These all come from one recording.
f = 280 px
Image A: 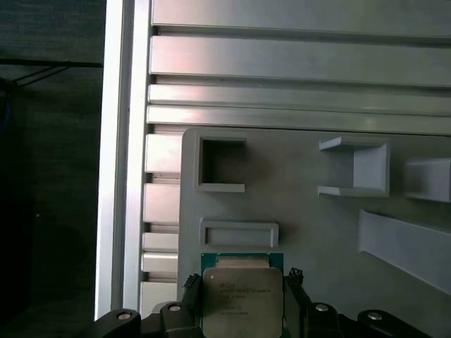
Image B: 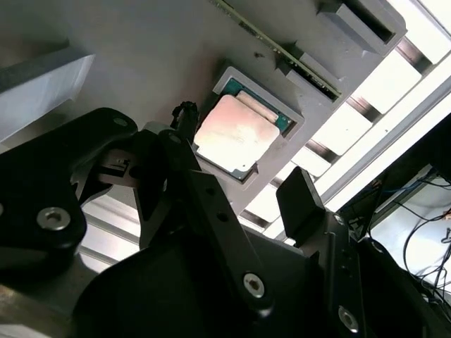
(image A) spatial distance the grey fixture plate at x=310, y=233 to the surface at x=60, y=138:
1.119 metres
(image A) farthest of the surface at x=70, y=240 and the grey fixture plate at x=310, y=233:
the surface at x=70, y=240
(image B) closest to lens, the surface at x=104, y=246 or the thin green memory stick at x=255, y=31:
the thin green memory stick at x=255, y=31
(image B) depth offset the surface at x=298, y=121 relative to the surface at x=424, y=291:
-1.299 metres
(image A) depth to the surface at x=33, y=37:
1.085 metres
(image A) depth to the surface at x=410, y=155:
0.220 metres
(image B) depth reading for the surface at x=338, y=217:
0.121 metres
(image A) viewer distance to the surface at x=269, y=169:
0.219 metres
